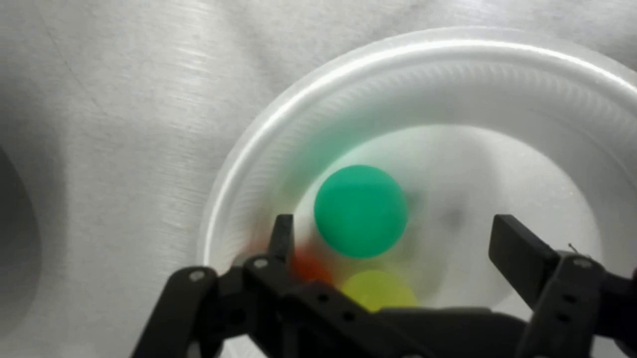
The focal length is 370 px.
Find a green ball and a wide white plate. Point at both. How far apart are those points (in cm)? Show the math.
Green ball: pixel (361, 202), depth ≈ 16.8 cm
Wide white plate: pixel (485, 111), depth ≈ 15.1 cm
Difference across the image ≈ 6.3 cm
Depth difference = 16.8 − 15.1 = 1.7 cm
Straight-line distance = √(difference across the image² + depth difference²) = √(6.3² + 1.7²) = 6.5 cm
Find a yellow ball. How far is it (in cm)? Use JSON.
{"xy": [372, 287], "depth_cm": 17.5}
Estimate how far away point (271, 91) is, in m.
0.171
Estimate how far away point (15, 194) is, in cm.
19.8
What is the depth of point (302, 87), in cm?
14.4
